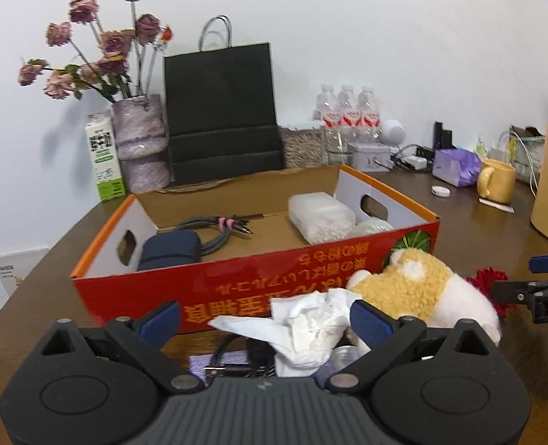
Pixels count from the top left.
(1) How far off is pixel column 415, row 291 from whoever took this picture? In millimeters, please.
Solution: 173
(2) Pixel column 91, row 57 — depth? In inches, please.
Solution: 21.1
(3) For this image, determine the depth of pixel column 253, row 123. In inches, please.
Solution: 23.6
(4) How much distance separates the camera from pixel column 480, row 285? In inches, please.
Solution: 7.7
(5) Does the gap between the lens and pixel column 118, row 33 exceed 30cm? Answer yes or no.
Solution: Yes
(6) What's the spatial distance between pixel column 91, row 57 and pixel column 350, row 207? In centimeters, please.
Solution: 79.0
